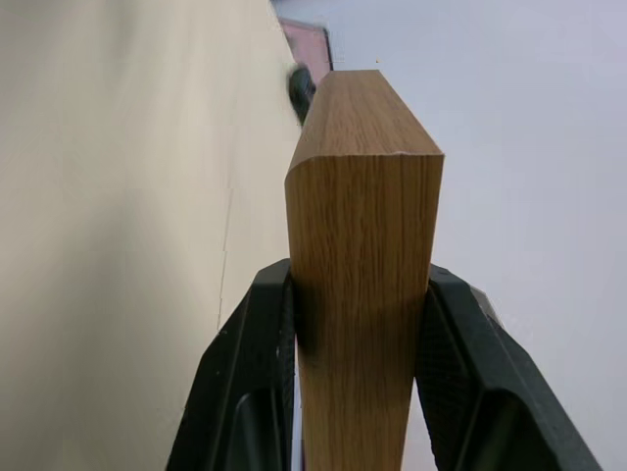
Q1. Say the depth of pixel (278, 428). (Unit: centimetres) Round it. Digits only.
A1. 6

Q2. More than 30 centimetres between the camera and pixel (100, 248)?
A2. No.

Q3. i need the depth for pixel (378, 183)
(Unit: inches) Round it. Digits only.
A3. 3

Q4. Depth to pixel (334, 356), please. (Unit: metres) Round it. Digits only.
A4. 0.08

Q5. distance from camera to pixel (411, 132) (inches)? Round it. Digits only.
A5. 3

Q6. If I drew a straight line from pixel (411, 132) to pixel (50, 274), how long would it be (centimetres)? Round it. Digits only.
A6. 14

